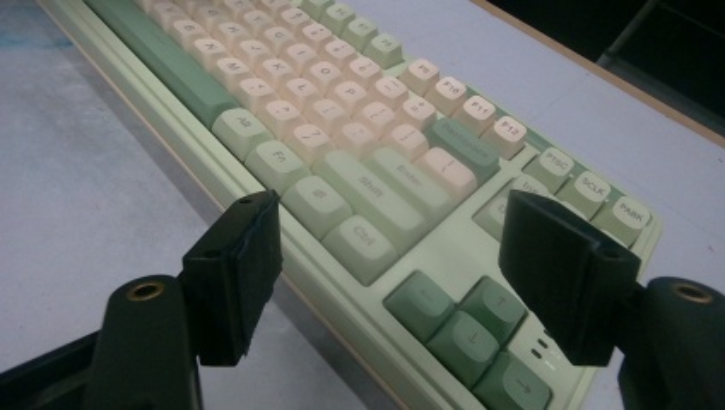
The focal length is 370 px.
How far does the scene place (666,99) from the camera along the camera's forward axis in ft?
4.396

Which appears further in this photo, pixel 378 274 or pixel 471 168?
pixel 471 168

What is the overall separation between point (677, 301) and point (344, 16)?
21.4cm

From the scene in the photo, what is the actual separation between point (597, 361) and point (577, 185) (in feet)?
0.377

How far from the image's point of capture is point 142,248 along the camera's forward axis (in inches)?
5.44

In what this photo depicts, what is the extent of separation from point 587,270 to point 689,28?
65.30 inches

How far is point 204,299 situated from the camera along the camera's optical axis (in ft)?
0.226

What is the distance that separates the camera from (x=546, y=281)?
0.083 m

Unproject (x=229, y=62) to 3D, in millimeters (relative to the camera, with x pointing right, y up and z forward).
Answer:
(-62, 69, 177)

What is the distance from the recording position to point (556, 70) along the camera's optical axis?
0.348 m

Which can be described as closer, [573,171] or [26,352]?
[26,352]

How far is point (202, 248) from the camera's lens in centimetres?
7.1

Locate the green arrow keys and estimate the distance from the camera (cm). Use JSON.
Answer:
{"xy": [462, 322], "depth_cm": 11.8}

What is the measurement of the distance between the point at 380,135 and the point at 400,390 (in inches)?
4.19

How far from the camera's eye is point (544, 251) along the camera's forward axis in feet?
0.275

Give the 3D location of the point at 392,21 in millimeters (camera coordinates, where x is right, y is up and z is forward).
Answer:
(28, 165, 328)

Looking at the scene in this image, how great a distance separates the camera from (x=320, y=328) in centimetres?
13.5
